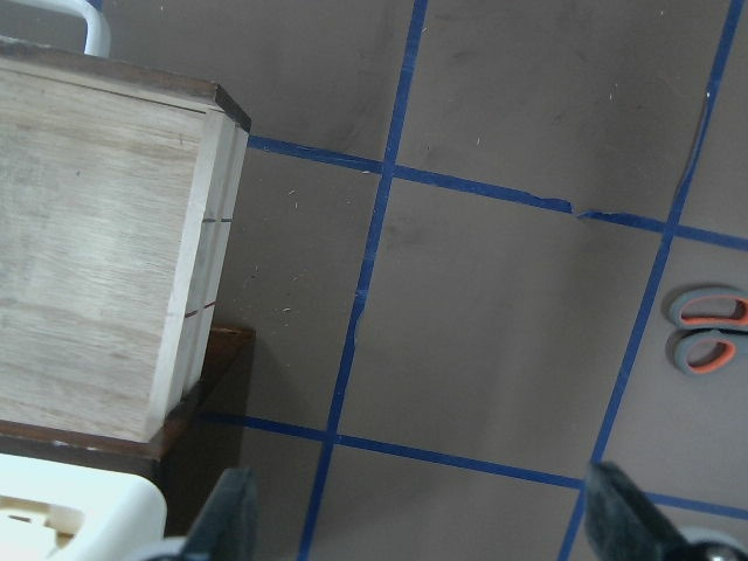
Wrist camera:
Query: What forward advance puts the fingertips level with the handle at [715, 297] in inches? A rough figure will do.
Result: 12 inches.
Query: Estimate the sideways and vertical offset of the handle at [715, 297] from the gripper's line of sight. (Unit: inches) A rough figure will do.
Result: Right: 11 inches, up: 1 inch.
